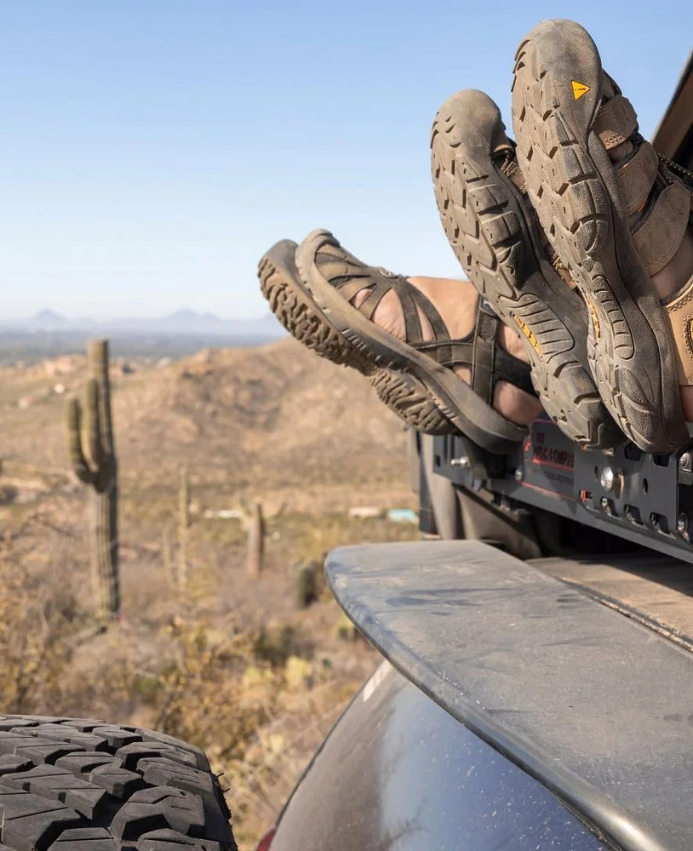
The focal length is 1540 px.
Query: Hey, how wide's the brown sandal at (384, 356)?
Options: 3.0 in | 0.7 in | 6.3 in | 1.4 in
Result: 3.0 in
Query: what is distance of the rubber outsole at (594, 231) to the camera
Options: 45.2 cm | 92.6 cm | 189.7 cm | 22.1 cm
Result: 92.6 cm
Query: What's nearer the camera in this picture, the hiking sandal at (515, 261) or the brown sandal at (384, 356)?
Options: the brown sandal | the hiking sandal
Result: the hiking sandal
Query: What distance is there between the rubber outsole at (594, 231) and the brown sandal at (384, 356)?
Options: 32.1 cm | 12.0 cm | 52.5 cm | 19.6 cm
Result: 32.1 cm
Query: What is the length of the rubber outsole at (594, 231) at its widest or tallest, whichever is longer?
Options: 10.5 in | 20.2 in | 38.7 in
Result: 10.5 in
